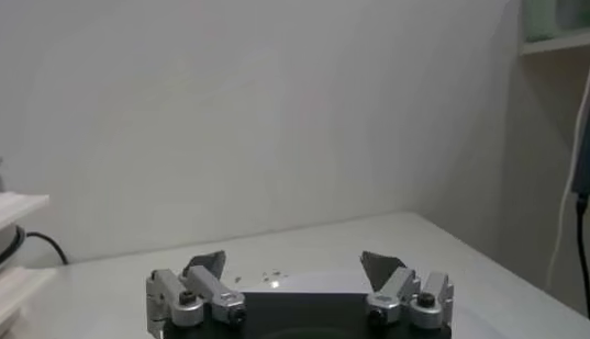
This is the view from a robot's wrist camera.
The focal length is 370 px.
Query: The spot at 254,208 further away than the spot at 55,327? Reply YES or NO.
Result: YES
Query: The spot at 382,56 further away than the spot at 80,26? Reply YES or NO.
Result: YES
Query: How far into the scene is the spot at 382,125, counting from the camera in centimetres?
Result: About 67.9 centimeters
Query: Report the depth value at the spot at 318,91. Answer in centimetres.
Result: About 63.4 centimeters
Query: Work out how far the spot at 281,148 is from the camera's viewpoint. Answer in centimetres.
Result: About 63.9 centimeters
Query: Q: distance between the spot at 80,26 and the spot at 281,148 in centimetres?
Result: About 36.4 centimeters
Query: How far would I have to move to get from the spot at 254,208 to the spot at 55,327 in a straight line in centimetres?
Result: About 33.7 centimeters
